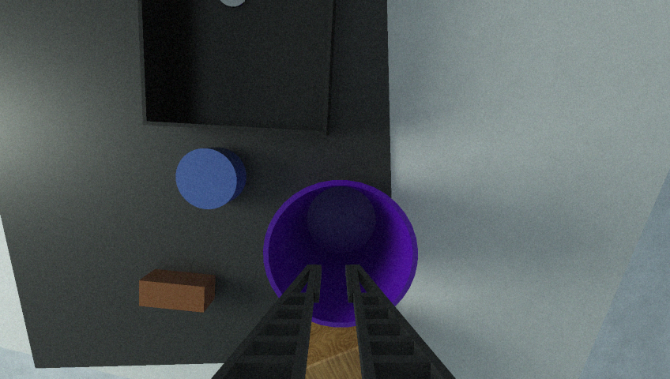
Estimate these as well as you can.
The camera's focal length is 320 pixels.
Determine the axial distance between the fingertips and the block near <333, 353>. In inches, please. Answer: 2.3in.
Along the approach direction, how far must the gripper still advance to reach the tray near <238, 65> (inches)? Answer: 4.5in.
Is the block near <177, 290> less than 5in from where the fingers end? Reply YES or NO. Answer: NO.
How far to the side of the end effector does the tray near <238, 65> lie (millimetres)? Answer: Left: 72mm.
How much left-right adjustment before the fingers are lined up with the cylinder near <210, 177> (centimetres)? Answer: Left: 9.1cm.
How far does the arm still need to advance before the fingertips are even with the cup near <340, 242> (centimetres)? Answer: 11.0cm.
